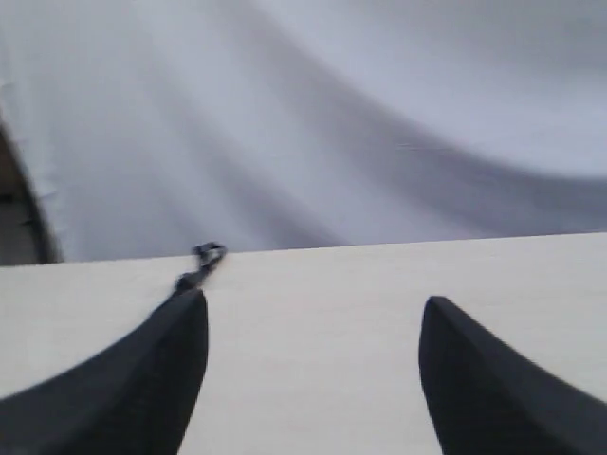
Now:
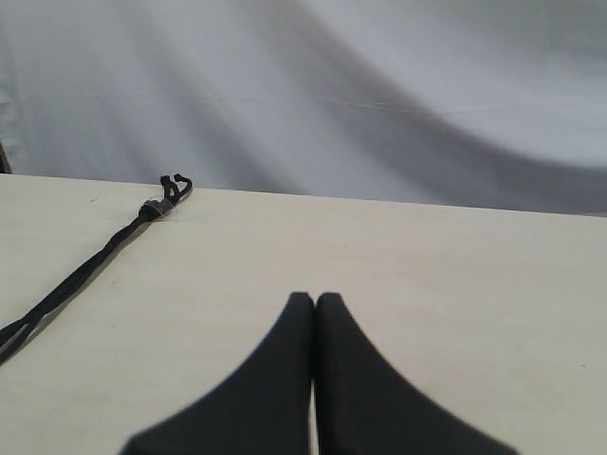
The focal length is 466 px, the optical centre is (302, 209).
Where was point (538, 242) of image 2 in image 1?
[584, 268]
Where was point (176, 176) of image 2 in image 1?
[210, 244]
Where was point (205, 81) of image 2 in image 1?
[229, 148]
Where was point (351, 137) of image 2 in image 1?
[376, 182]
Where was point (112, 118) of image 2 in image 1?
[147, 195]
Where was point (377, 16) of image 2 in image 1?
[385, 65]
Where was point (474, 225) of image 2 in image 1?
[514, 257]
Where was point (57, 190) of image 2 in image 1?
[100, 272]
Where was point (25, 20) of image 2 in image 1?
[60, 117]
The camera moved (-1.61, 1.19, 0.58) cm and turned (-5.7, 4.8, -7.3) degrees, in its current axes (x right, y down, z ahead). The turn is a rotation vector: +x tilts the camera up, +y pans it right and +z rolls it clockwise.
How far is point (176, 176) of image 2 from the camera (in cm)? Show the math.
In image 1: (210, 244)
Lens distortion: small
With the camera's turn undone = (210, 244) rotated by (5.7, -4.8, 7.3) degrees = (168, 183)
Parallax in x = 168 - 176 = -8 px, too small to triangulate
Depth ≈ 80.6 cm
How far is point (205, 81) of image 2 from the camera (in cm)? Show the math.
In image 1: (229, 148)
Lens distortion: small
With the camera's turn undone = (229, 148) rotated by (5.7, -4.8, 7.3) degrees = (198, 87)
Parallax in x = 198 - 205 = -7 px, too small to triangulate
Depth ≈ 93.8 cm
